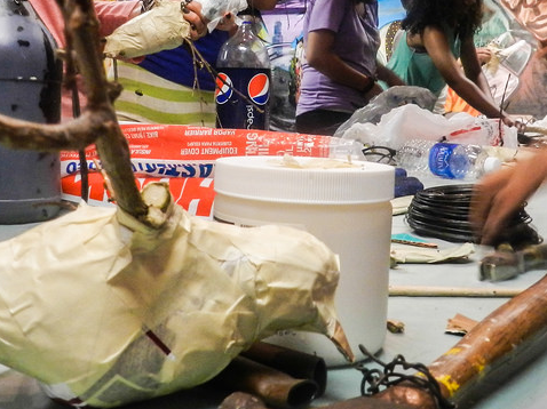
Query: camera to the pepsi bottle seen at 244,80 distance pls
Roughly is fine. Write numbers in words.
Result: five feet
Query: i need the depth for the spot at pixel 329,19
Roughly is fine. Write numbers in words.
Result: eight feet
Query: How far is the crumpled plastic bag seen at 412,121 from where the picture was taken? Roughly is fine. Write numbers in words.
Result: six feet
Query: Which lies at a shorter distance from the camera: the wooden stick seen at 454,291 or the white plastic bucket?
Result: the white plastic bucket
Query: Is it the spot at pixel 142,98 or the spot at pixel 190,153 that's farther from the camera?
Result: the spot at pixel 142,98
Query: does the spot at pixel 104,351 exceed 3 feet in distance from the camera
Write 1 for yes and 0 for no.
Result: 0
